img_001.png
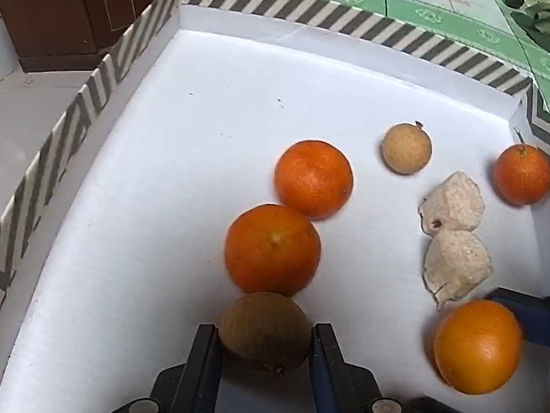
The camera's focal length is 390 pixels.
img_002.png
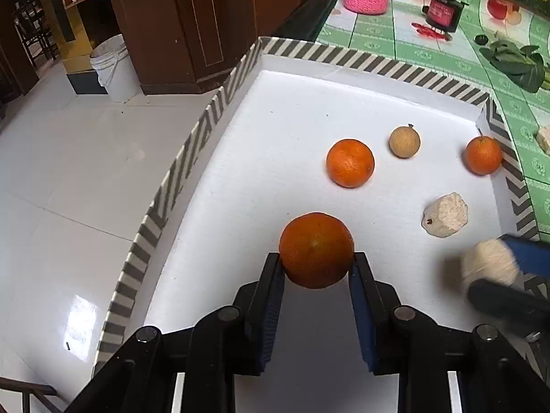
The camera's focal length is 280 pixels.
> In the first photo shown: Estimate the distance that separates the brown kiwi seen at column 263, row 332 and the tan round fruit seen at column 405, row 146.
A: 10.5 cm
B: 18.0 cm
A
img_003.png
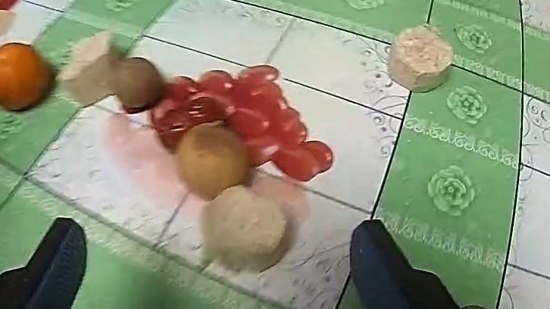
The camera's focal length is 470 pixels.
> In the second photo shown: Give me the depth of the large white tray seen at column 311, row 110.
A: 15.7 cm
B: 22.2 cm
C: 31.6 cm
B
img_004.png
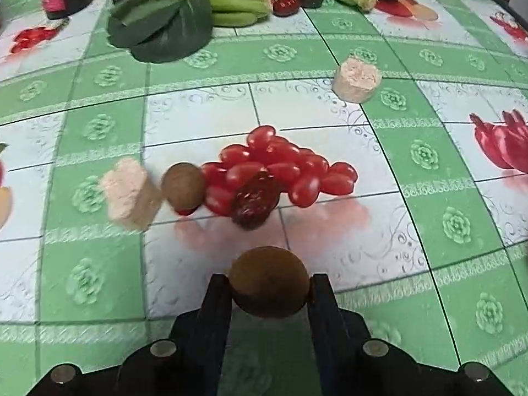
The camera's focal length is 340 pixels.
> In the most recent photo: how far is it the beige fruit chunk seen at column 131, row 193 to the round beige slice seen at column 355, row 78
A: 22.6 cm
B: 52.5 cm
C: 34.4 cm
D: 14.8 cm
D
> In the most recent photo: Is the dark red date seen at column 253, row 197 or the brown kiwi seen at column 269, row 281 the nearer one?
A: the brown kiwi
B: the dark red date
A
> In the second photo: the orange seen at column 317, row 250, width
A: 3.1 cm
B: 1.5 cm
A
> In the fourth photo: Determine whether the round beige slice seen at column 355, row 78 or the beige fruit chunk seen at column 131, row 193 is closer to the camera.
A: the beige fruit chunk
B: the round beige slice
A
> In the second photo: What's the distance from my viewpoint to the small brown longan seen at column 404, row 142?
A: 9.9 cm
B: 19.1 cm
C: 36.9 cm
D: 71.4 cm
B
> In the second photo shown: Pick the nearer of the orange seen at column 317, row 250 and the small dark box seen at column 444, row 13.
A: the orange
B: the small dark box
A
